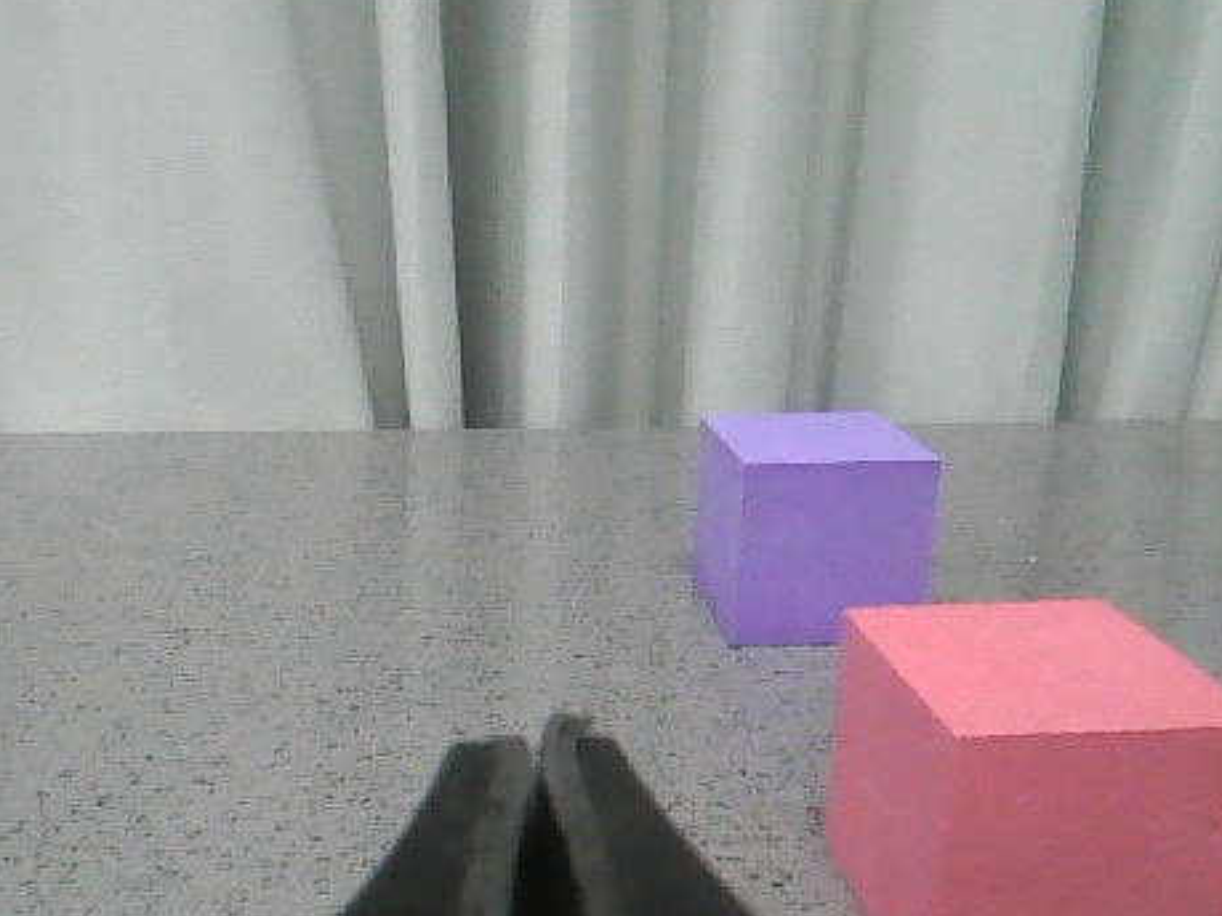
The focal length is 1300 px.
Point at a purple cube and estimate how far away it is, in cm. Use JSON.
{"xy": [815, 520], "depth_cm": 39.2}
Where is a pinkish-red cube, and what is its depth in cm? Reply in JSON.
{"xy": [1047, 797], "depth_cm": 23.4}
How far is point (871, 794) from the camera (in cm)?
27.0
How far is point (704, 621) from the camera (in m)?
0.423
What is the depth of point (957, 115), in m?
0.631
